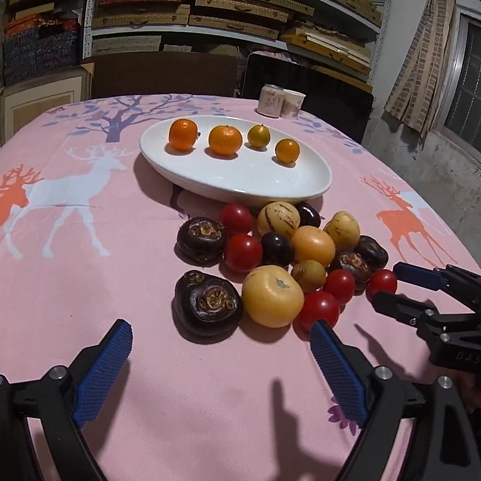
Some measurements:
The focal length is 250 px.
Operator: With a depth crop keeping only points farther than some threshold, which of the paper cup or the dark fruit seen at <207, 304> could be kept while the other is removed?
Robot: the paper cup
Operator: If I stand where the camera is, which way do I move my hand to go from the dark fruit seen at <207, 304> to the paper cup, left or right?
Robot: right
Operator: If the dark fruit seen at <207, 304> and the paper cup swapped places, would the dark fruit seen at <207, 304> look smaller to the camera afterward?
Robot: yes
